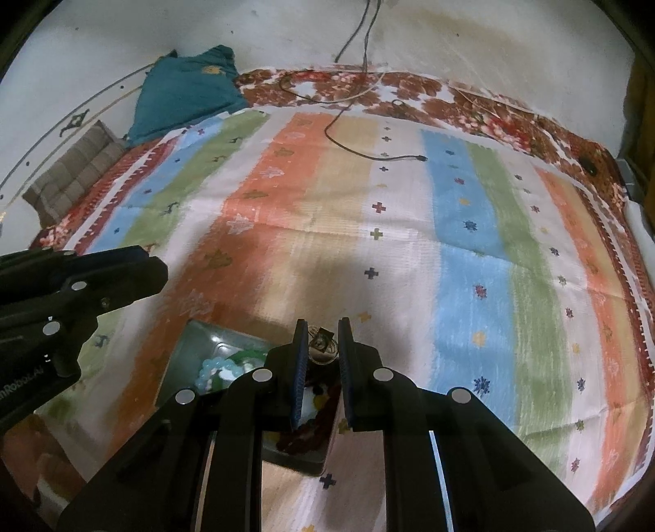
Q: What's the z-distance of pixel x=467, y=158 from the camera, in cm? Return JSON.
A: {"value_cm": 44.9}
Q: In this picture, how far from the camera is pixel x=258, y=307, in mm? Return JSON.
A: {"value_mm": 268}
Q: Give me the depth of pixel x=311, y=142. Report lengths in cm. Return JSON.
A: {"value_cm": 46.4}
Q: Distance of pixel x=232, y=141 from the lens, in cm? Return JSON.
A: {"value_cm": 48.9}
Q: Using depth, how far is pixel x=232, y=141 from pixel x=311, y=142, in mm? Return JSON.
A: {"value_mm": 185}
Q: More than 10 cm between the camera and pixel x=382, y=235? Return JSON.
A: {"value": true}
